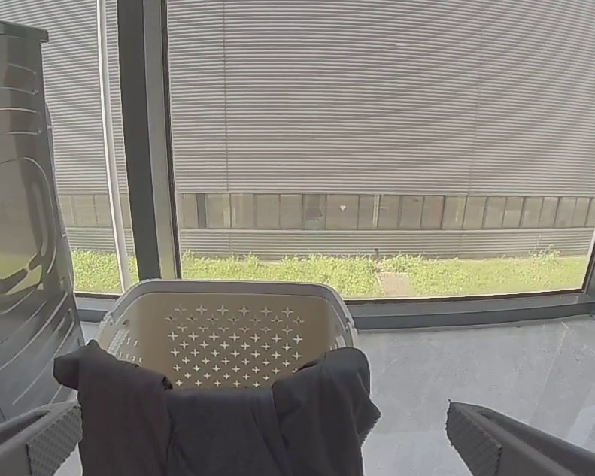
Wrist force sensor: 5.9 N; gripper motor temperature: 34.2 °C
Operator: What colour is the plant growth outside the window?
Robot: Green
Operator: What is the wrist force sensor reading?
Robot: 5.9 N
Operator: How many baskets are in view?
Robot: There is one basket.
Operator: Which of the laundry basket at 238,328 and the spot at 255,232 is at the front, depth-wise? Tell me briefly.
Robot: The closer one is the laundry basket at 238,328.
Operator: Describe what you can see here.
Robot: A pale basket with dark cloth draped over its near edge stands on a grey floor by a large window, with a grey ridged building and a strip of grass outside.
